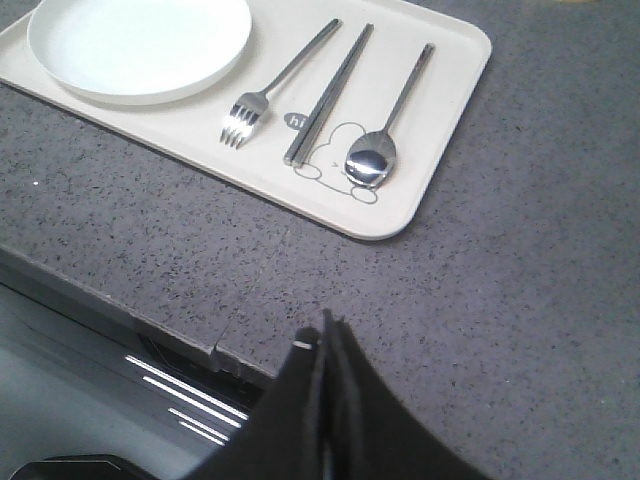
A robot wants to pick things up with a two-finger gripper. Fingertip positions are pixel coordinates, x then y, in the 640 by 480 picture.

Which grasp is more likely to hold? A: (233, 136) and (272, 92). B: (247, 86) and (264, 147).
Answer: B

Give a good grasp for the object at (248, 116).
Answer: [[237, 94], [283, 120]]

